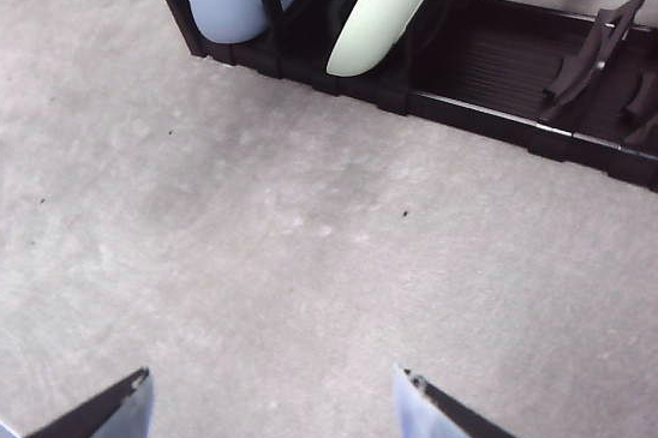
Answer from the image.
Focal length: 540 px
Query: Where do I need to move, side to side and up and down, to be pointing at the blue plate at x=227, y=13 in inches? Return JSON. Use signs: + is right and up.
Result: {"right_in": -1.6, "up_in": 4.3}
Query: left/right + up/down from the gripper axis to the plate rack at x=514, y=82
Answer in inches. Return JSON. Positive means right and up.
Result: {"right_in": 6.6, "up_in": 2.5}
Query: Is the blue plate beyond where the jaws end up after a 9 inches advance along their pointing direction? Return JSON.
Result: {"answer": true}
